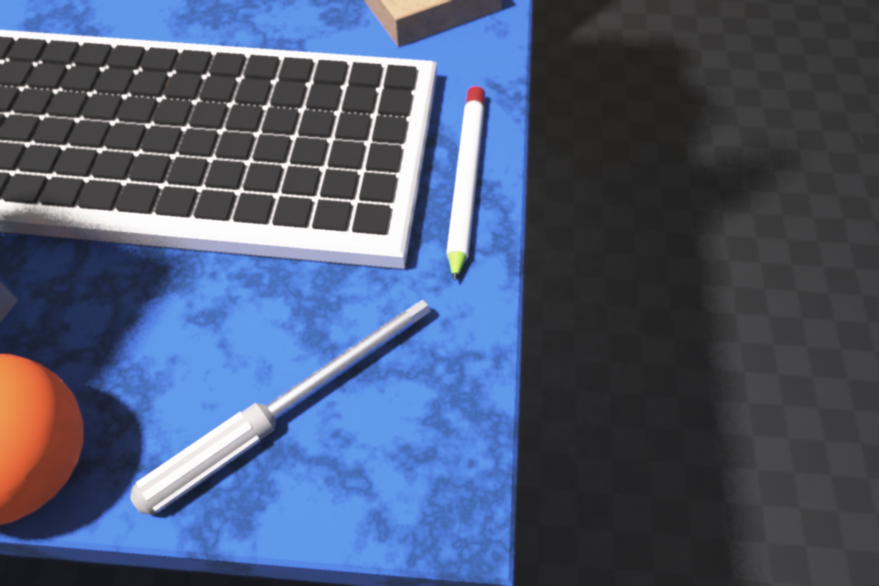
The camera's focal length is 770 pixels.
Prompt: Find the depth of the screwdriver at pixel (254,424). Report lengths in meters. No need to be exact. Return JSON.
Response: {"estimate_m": 0.31}

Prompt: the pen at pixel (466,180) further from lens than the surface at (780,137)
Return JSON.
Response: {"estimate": false}

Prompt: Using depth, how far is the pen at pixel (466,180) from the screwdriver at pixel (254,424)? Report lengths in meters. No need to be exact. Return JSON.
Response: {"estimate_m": 0.16}

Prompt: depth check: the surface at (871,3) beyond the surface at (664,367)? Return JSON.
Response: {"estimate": true}

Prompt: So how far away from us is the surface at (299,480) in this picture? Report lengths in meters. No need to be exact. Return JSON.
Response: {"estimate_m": 0.31}

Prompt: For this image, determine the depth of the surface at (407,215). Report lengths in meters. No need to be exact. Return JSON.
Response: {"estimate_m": 0.37}

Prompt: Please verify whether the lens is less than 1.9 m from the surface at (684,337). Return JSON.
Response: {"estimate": true}

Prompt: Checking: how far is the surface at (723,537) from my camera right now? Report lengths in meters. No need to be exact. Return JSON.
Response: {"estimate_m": 0.89}

